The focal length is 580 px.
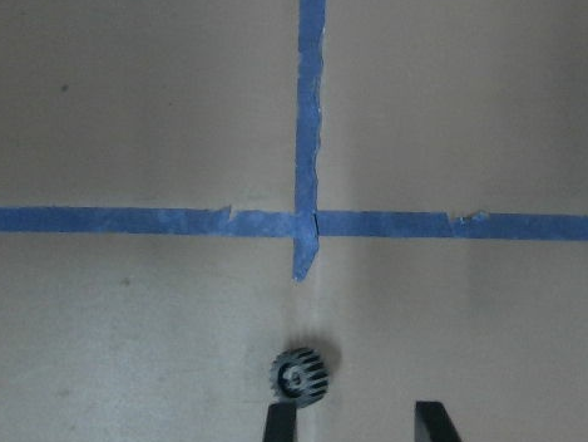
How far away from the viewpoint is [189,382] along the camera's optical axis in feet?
0.768

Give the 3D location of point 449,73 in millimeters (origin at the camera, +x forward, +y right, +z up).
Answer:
(221, 59, 56)

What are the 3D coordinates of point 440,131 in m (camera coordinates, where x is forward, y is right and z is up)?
(0.223, 0.056, 0.035)

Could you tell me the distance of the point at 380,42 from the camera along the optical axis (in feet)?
0.726

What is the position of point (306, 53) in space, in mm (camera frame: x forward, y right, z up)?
(223, 5, 64)

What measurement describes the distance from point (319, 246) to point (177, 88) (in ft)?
0.268

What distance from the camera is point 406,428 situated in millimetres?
233

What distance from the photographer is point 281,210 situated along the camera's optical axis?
0.228 meters

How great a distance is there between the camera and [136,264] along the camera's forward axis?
0.758ft

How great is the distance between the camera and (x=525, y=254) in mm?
226

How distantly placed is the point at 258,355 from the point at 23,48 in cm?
14.9

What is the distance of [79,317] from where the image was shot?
0.234 metres

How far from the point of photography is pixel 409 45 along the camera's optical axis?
0.221 meters

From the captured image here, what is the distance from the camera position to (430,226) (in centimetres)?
22.6

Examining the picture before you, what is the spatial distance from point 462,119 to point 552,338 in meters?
0.094

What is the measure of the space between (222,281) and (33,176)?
84 mm

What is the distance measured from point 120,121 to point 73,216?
0.042m

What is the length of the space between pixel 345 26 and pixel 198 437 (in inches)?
6.75
